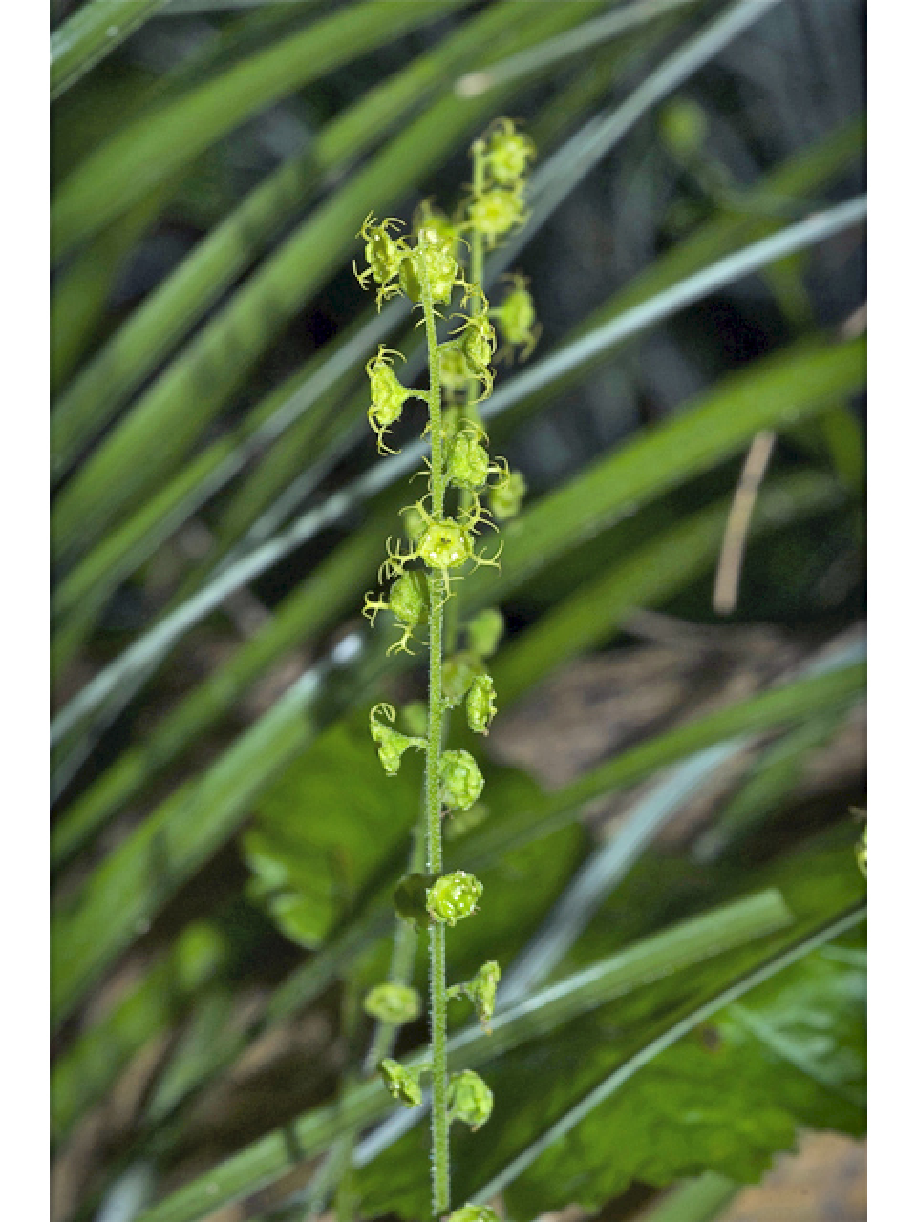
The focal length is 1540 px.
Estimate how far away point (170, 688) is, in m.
0.16
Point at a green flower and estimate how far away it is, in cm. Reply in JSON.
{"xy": [390, 739], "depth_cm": 11.0}
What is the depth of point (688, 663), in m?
0.18
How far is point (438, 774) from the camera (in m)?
0.11
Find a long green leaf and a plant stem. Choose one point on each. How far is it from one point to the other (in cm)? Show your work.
Long green leaf: pixel (639, 470), depth ~ 15.1 cm
Plant stem: pixel (432, 764), depth ~ 10.7 cm
Difference in the image plane ~ 3.1 cm
Depth difference = 15.1 - 10.7 = 4.4 cm
Distance = sqrt(difference in the image plane**2 + depth difference**2) = sqrt(3.1**2 + 4.4**2) = 5.4 cm
